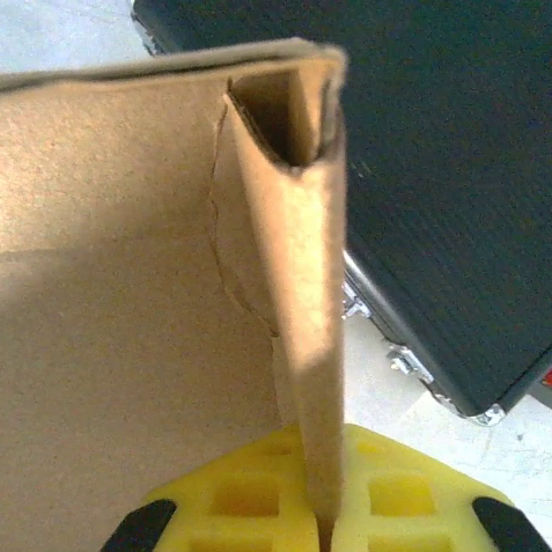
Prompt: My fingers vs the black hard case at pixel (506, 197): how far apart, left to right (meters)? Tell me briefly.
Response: 0.102 meters to the right, roughly.

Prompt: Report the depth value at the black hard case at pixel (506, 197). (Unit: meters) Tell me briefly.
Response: The black hard case at pixel (506, 197) sits about 0.247 meters away.

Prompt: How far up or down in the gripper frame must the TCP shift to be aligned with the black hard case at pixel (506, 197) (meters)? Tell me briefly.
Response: Nudge it 0.003 meters up.

